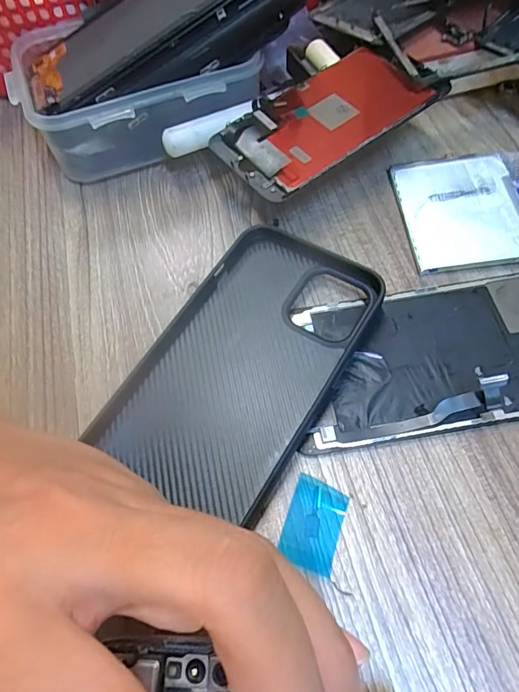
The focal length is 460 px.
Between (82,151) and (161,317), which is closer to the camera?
(161,317)

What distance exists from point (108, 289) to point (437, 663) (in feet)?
0.727

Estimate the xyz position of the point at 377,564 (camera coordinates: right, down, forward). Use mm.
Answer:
(46, 86, 179)

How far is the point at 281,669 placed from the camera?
9.1cm

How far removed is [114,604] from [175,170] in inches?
9.86

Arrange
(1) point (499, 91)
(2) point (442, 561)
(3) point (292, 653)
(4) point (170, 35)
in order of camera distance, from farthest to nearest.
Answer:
(1) point (499, 91) → (4) point (170, 35) → (2) point (442, 561) → (3) point (292, 653)

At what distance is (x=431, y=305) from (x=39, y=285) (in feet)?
0.687

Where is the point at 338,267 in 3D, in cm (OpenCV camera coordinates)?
(4.0, -4.0, 23.0)

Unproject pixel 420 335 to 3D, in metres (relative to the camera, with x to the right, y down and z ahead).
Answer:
(0.079, -0.005, 0.223)

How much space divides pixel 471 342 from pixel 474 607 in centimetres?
11.3

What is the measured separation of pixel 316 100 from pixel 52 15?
0.585 feet

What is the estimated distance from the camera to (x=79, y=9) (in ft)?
0.938

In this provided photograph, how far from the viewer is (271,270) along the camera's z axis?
0.776 feet

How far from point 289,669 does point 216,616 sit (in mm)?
18

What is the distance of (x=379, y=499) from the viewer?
0.625 ft

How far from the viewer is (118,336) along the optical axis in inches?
9.15

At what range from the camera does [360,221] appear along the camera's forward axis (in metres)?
0.261

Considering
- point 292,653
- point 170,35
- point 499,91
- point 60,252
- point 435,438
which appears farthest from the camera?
point 499,91

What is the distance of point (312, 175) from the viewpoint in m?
0.235

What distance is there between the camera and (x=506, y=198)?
9.93 inches

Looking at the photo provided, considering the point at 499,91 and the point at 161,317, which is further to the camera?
the point at 499,91

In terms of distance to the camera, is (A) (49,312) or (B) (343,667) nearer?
(B) (343,667)

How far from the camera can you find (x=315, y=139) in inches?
9.62
